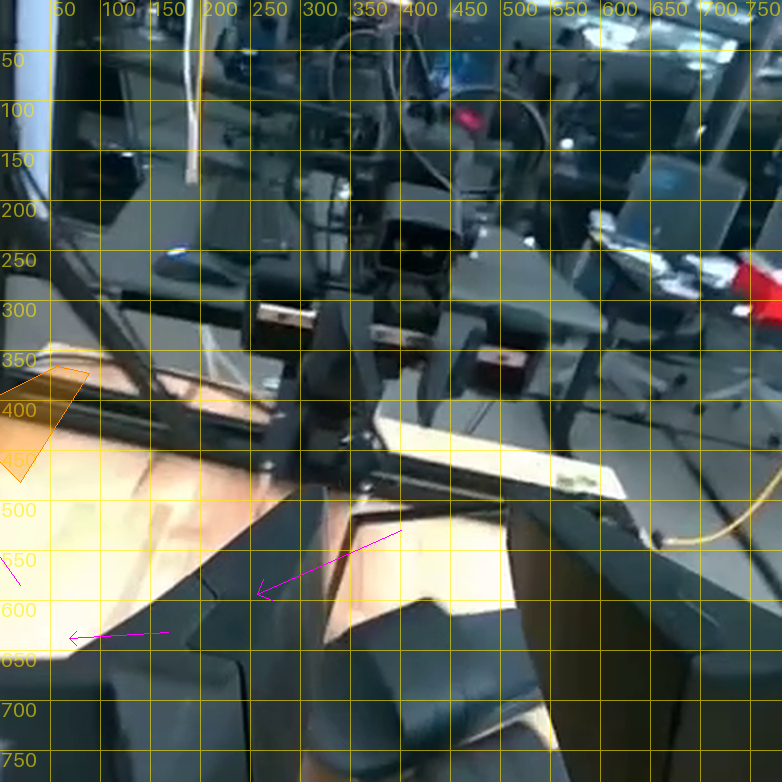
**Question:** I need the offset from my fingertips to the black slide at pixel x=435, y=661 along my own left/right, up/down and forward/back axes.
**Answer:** Travel 3.5 cm to the right, 26.4 cm down and 26.5 cm forward.

